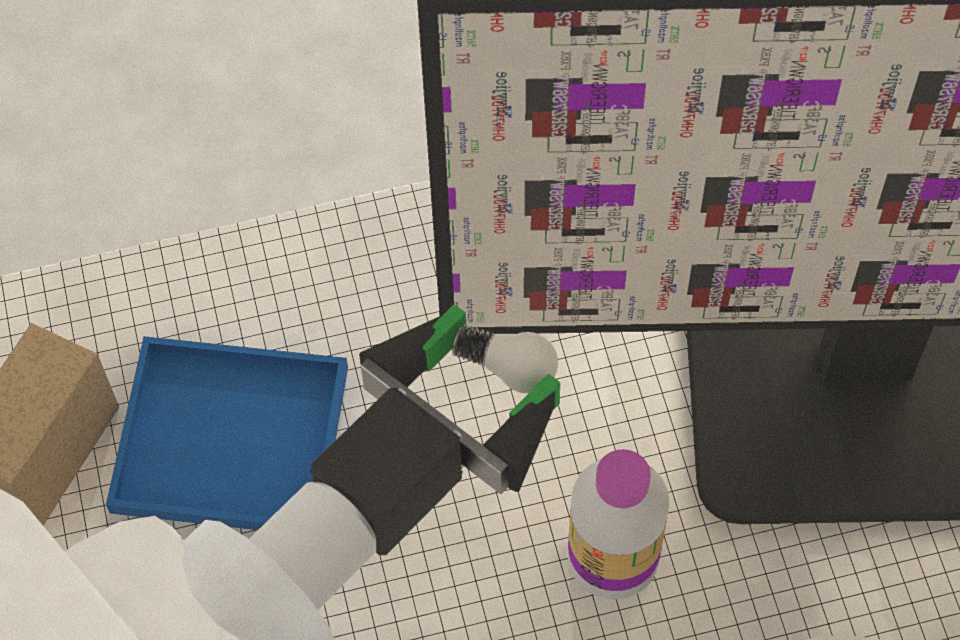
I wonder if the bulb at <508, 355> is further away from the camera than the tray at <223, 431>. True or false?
false
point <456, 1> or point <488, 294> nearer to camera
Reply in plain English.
Point <456, 1> sits closer.
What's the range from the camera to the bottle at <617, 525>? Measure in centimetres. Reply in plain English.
It's roughly 113.3 cm from the lens.
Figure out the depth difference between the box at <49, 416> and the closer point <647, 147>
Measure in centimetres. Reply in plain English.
Close to 19.0 cm.
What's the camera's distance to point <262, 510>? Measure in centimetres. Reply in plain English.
124.6 cm.
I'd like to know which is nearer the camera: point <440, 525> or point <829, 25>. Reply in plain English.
It's point <829, 25>.
